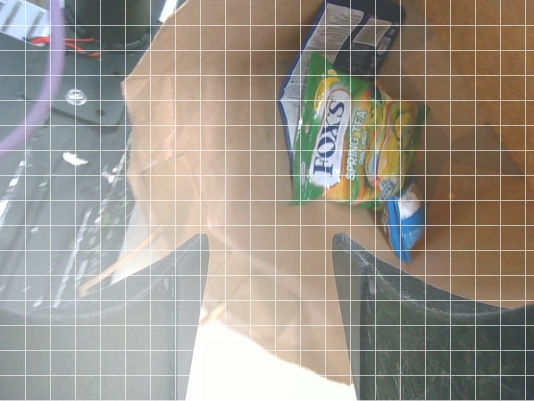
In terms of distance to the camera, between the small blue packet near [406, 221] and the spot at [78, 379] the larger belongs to the small blue packet near [406, 221].
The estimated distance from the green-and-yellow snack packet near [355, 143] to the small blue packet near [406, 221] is 0.09 metres.
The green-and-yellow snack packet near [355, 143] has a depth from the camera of 0.33 metres.
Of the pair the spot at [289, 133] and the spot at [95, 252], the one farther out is the spot at [289, 133].
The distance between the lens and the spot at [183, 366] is 0.10 metres.
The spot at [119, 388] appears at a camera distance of 0.07 metres.
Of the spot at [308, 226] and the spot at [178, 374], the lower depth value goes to the spot at [178, 374].
